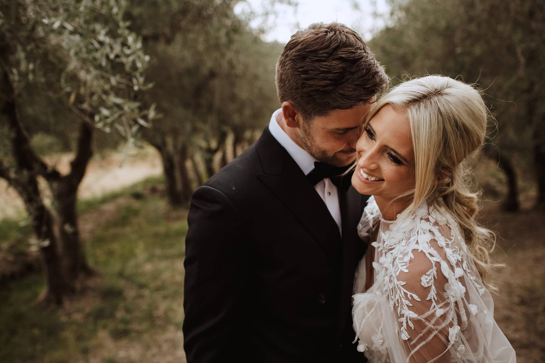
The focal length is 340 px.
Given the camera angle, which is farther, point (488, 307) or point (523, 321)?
point (523, 321)

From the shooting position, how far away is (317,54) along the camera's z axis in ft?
5.86

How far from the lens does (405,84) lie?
1740 mm

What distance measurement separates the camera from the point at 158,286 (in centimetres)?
777

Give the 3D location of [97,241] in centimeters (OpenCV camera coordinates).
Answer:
(-549, 188, 1074)

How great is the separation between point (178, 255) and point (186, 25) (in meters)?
5.95

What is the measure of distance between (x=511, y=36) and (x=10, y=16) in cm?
598

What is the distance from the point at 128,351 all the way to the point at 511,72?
7.74m

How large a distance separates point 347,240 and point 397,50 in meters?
7.13

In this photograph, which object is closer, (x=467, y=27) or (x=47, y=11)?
(x=47, y=11)

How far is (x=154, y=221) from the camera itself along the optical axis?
41.5ft

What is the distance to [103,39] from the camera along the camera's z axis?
103 inches

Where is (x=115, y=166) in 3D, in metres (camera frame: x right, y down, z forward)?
(-5.16, -0.50, 11.24)

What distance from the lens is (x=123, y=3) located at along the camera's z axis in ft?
9.46

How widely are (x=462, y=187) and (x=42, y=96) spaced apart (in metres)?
5.52

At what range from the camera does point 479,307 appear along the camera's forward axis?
5.63ft

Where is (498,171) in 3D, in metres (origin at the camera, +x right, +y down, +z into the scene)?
(7.80, -0.33, 11.78)

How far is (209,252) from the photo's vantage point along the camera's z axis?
1.71 meters

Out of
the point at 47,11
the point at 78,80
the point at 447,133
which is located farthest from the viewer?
the point at 78,80

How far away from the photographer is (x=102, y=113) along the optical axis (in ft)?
8.70

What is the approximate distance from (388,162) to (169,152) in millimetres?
10372

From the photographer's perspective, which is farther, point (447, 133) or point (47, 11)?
point (47, 11)

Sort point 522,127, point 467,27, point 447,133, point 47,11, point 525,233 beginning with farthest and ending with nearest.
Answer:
point 525,233
point 522,127
point 467,27
point 47,11
point 447,133
